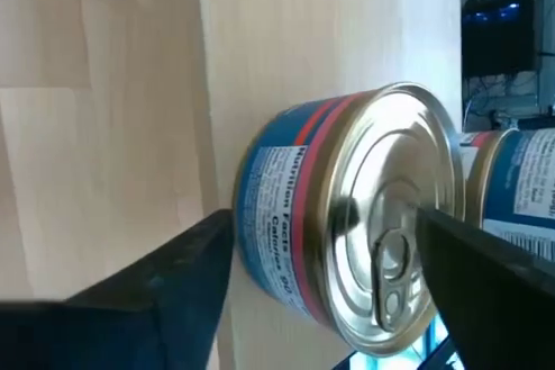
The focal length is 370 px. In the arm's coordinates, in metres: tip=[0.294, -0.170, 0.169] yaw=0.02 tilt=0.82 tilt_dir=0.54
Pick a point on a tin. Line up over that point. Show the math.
Tin: pixel (347, 213)
Spot straight below the gripper: (318, 230)
Error right in the picture ~ -0.002 m
Error up in the picture ~ 0.007 m
Picture right, in the arm's axes = (cos(yaw), sin(yaw)) = (cos(0.02), sin(0.02)) = (1.000, 0.020)
Picture up, in the arm's axes = (-sin(yaw), cos(yaw)) = (-0.020, 1.000)
Move = error right * picture right + error up * picture up = -0.002 * (1.000, 0.020) + 0.007 * (-0.020, 1.000) = (-0.002, 0.007) m
New position = tip + move = (0.294, -0.170) + (-0.002, 0.007) = (0.292, -0.163) m
Length of the move = sqrt((-0.002)**2 + 0.007**2) = 0.007 m
Lined up before moving (within 0.02 m)? 0.007 < 0.02, so yes
